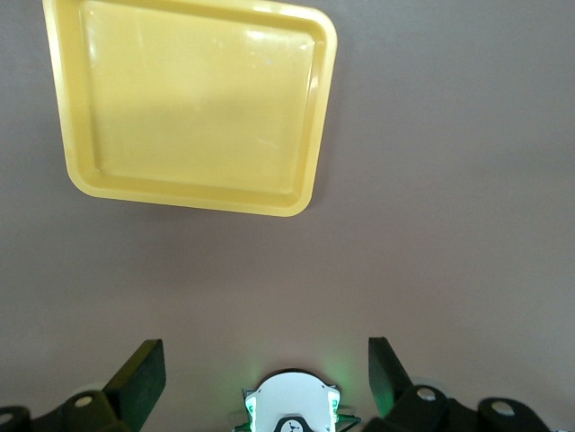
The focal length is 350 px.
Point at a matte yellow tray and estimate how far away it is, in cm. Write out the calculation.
Pixel: (189, 108)
Edges: (55, 86), (325, 113)
Apparent size = sqrt((325 - 55)^2 + (113 - 86)^2) = 271 px
Real size: about 33.2 cm
Depth = focal length * real size / apparent size = 350 * 33.2 / 271 = 42.9 cm
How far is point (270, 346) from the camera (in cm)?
64.1
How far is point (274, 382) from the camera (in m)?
0.657
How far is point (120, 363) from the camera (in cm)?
64.7
